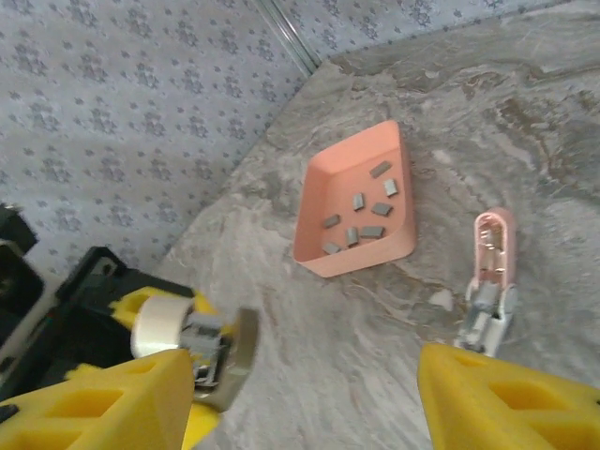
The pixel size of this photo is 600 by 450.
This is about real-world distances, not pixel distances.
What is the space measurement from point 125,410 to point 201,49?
0.776 meters

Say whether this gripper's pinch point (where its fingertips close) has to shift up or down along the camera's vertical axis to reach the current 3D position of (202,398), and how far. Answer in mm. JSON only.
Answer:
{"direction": "down", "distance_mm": 35}

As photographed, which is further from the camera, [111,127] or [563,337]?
[111,127]

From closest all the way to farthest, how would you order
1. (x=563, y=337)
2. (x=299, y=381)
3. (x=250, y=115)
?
(x=563, y=337) < (x=299, y=381) < (x=250, y=115)

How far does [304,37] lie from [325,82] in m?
0.158

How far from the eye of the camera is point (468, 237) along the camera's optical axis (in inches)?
13.08

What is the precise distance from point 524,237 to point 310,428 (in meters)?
0.242

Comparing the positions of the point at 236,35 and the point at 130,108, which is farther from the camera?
the point at 236,35

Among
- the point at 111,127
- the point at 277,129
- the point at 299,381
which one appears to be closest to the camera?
the point at 299,381

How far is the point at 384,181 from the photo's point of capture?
0.443 metres

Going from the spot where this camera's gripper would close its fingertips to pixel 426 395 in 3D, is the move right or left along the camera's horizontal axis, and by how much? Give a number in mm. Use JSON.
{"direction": "right", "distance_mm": 30}

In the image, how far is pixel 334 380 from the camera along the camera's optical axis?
32.8cm

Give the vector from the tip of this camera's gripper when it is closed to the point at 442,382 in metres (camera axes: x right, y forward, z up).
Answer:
(0.030, -0.014, 0.001)

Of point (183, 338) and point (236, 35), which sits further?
point (236, 35)

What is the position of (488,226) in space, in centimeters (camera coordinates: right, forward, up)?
(13.4, 26.1, -0.1)

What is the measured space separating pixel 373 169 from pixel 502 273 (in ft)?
0.757

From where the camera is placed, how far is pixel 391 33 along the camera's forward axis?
2.168 feet

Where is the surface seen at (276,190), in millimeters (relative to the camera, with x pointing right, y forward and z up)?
(-41, 593, 56)

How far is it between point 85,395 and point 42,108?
2.240 feet

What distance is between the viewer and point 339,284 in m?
0.392

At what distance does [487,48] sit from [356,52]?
0.308m

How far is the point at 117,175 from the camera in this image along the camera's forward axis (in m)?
0.676

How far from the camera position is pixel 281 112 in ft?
2.557

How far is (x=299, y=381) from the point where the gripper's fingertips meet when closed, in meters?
0.280

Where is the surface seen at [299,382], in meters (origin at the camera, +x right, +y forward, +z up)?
(-0.002, 0.348, -0.150)

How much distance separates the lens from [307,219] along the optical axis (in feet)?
1.458

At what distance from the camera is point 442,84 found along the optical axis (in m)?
0.495
